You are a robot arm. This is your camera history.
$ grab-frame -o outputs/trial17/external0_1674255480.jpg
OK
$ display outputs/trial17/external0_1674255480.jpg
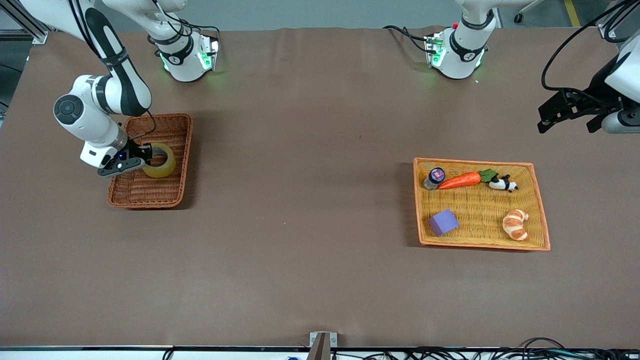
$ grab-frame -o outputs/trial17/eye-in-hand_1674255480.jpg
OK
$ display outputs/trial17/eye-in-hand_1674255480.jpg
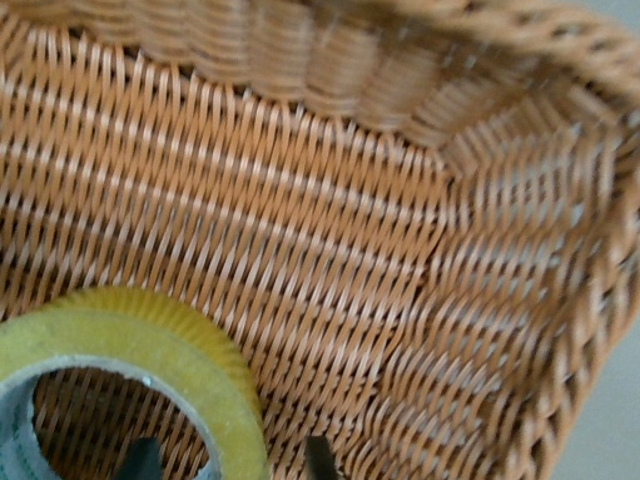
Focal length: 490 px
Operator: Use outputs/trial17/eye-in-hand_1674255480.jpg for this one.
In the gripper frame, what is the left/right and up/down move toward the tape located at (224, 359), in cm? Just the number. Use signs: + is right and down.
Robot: (-0.2, -3.6)
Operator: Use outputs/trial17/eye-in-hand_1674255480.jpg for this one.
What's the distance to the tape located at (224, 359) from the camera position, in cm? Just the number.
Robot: 16.0
